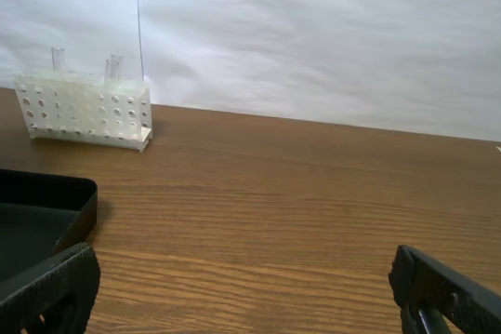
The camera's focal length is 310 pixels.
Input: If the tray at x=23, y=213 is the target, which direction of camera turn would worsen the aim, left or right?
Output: right
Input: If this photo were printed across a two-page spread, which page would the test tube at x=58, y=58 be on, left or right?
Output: left
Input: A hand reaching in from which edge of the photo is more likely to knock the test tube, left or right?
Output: left
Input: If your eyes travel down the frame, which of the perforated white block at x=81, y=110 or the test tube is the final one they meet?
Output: the perforated white block
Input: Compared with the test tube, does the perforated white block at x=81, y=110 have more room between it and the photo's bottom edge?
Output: no
